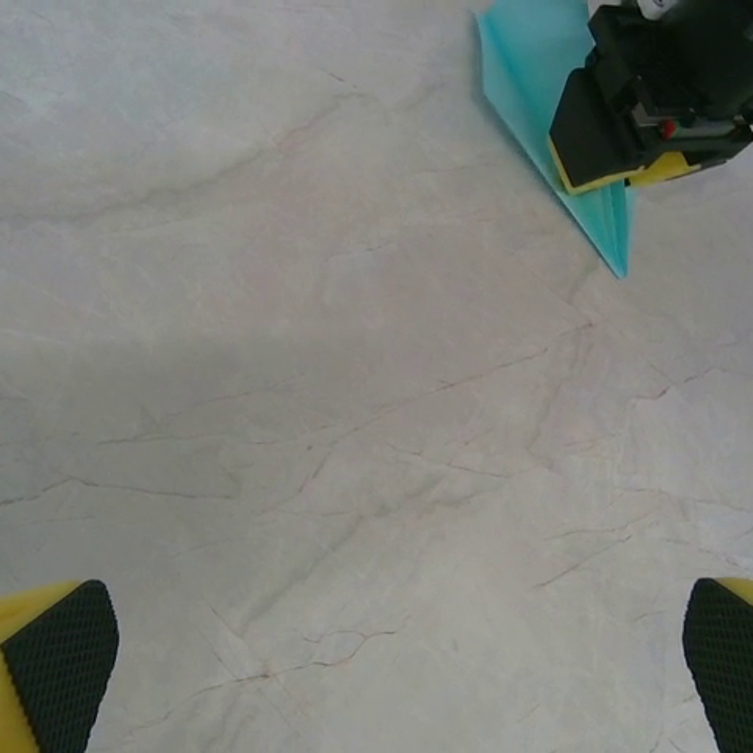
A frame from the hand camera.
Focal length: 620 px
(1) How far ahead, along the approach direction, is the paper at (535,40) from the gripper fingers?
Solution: roughly 388 millimetres
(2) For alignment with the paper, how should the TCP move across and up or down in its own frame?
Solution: right: 94 millimetres and up: 96 millimetres
